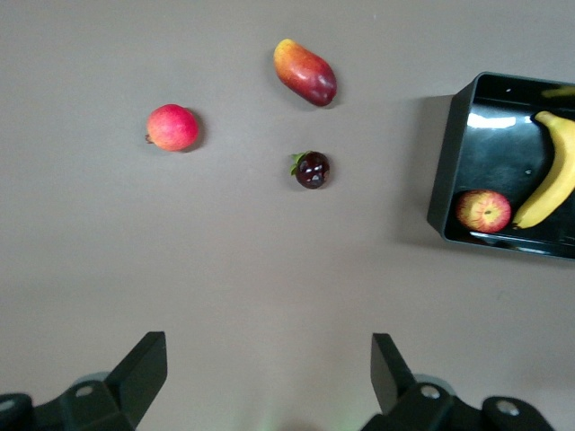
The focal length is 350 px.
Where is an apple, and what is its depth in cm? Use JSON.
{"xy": [482, 211], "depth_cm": 53.7}
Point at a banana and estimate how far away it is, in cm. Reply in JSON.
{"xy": [553, 177], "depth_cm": 55.5}
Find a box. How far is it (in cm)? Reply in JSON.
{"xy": [445, 171], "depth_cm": 55.4}
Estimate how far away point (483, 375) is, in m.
0.65
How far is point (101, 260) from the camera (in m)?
0.67
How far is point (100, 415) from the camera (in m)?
0.09
